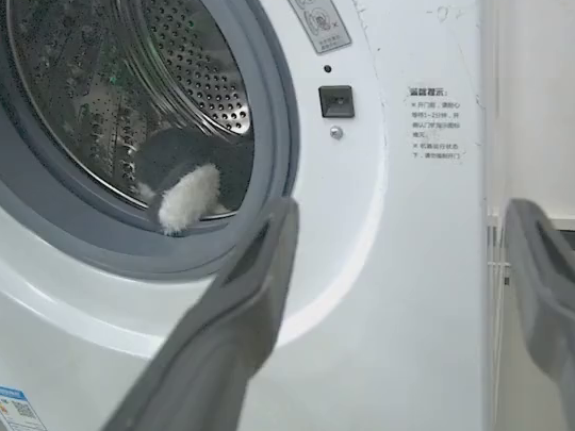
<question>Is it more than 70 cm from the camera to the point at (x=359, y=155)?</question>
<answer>no</answer>
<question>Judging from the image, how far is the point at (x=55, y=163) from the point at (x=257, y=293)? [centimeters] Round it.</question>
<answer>Roughly 54 cm in a straight line.</answer>
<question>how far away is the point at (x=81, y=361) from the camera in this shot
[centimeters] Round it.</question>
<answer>About 59 cm from the camera.</answer>
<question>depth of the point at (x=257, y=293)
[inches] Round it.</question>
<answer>Its depth is about 3 in.</answer>
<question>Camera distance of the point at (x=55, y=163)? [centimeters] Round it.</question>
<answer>The point at (x=55, y=163) sits about 57 cm away.</answer>
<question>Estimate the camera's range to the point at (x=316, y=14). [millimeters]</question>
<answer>Somewhere near 315 mm.</answer>
